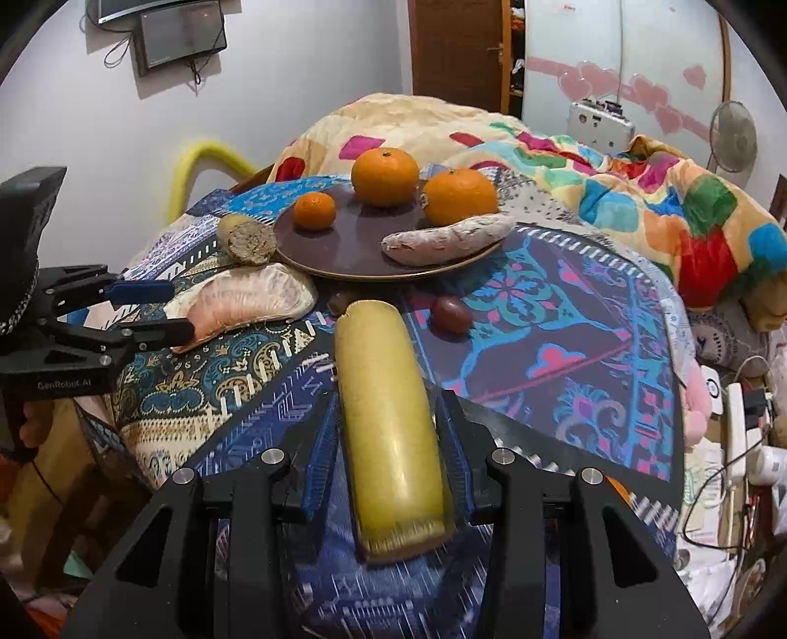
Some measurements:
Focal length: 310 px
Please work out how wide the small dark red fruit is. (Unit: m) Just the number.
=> 0.025
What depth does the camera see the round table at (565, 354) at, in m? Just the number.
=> 0.155
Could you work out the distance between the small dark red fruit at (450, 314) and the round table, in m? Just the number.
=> 0.074
